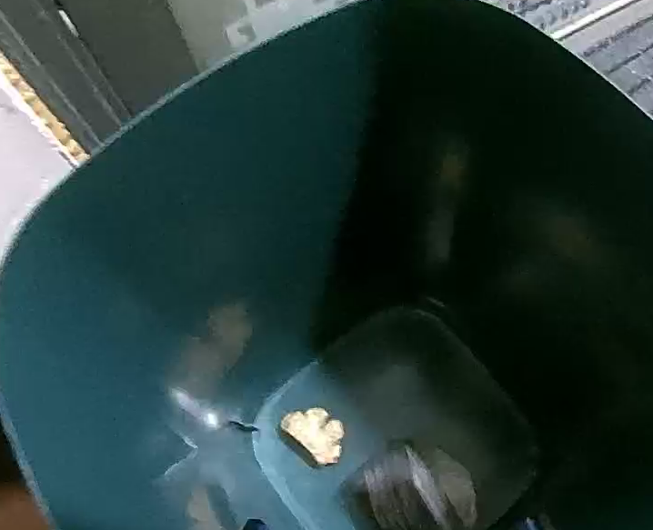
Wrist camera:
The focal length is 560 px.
[INFO] depth offset the small yellow scrap located at 316,440 relative to the teal trash bin located at 125,278: 17 centimeters
[INFO] the dark crumpled wrapper located at 418,496 depth: 35 centimeters
[INFO] point 521,247 vs point 448,276 farther: point 448,276
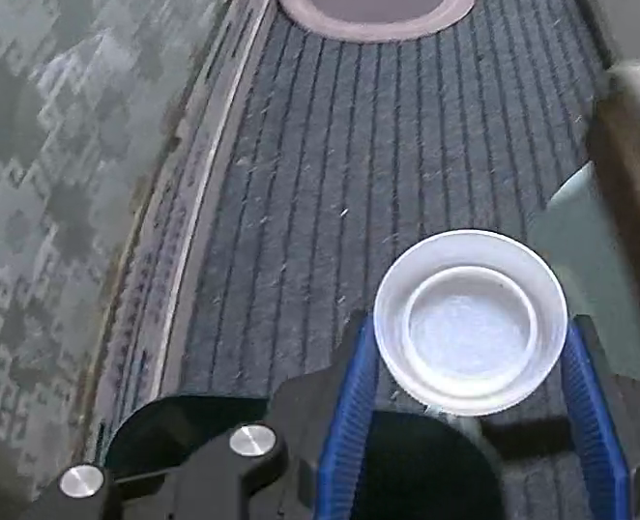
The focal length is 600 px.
[INFO] depth offset point 274,281 relative to point 437,258: 58 centimeters
[INFO] point 93,242 depth: 51 centimeters
[INFO] point 219,517 vs point 4,229 farther: point 4,229
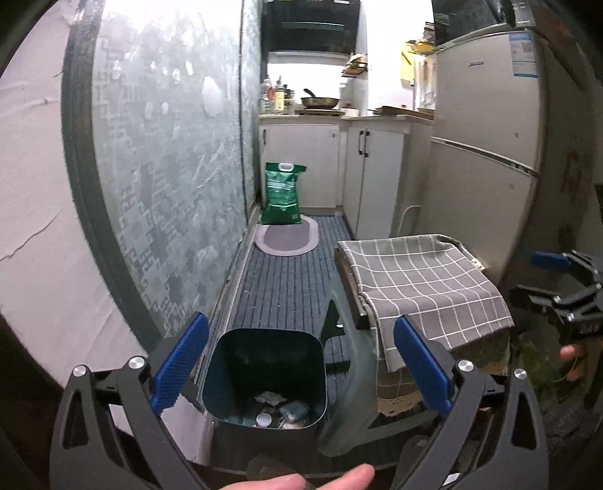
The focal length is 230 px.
[INFO] depth offset the dark teal trash bin located at 264,377 relative to point 479,364: 30 centimeters
[INFO] the fridge located at 486,151 depth: 34 centimeters
[INFO] the green sack located at 282,194 vs the cloth-covered stool located at 426,287 farther: the green sack
